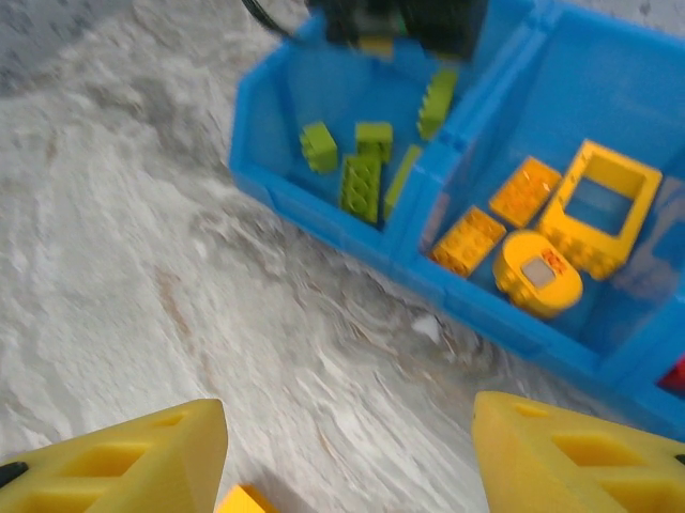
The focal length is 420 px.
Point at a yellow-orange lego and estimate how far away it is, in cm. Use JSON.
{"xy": [595, 251], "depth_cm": 30.6}
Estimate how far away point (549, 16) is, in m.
0.307
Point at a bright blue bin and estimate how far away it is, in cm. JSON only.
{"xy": [562, 75], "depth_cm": 34.3}
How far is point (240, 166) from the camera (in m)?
0.321
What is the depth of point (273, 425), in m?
0.292
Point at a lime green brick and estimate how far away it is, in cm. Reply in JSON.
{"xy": [319, 149], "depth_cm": 36.0}
